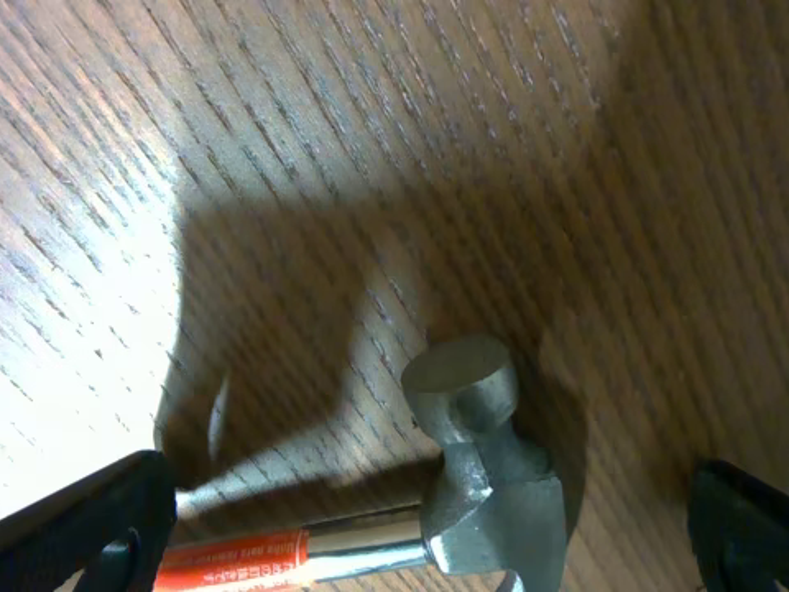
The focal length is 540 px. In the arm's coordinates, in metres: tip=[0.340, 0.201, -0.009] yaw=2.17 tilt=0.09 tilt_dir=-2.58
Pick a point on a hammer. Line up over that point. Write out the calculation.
Hammer: pixel (484, 527)
Going straight down, the gripper lands at: (429, 485)
Gap right in the picture ≈ 0.009 m
Gap up in the picture ≈ 0.002 m
Picture right, in the arm's axes = (cos(yaw), sin(yaw)) = (cos(2.17), sin(2.17)) = (-0.564, 0.826)
Picture up, in the arm's axes = (-sin(yaw), cos(yaw)) = (-0.826, -0.564)
Move = gap right × picture right + gap up × picture up = 0.009 × (-0.564, 0.826) + 0.002 × (-0.826, -0.564) = (-0.007, 0.006) m
New position = tip + move = (0.340, 0.201) + (-0.007, 0.006) = (0.333, 0.207) m
Distance to move = √((-0.007)² + 0.006²) = 0.009 m
Lined up to begin with (within 0.02 m)? 0.009 < 0.02, so yes
